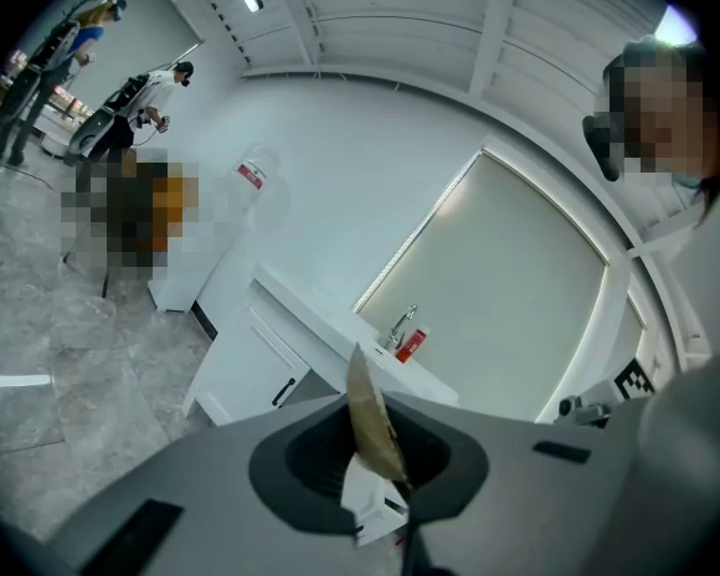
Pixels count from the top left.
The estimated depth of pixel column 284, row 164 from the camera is 4.4 ft.
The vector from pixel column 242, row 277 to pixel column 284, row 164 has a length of 3.2 ft.
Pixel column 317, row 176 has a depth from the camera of 4.2 ft.
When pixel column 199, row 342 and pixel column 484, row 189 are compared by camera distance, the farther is pixel column 484, row 189.
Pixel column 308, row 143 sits 4.4 ft from the camera.
